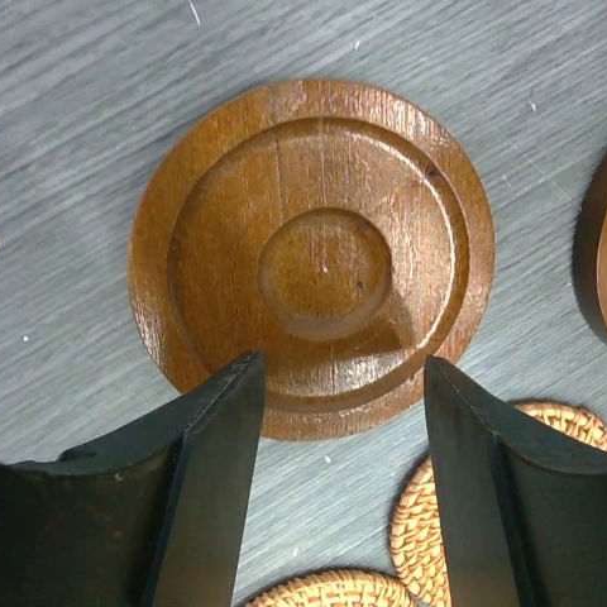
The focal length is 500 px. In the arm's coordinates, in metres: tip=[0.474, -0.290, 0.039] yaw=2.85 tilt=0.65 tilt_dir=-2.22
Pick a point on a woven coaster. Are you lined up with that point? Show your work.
Woven coaster: at (417, 553)
Where the gripper would land if lowered straight down: (336, 353)
Gap right in the picture ≈ 0.037 m
Gap up in the picture ≈ -0.094 m
Picture right, in the arm's axes = (cos(yaw), sin(yaw)) = (cos(2.85), sin(2.85)) = (-0.958, 0.287)
Picture up, in the arm's axes = (-sin(yaw), cos(yaw)) = (-0.287, -0.958)
Move = gap right × picture right + gap up × picture up = 0.037 × (-0.958, 0.287) + (-0.094) × (-0.287, -0.958) = (-0.008, 0.101) m
Goal = tip + move = (0.474, -0.290) + (-0.008, 0.101) = (0.466, -0.189) m
Distance to move = √((-0.008)² + 0.101²) = 0.101 m
Lined up (within 0.02 m)? 0.101 ≥ 0.02, so no
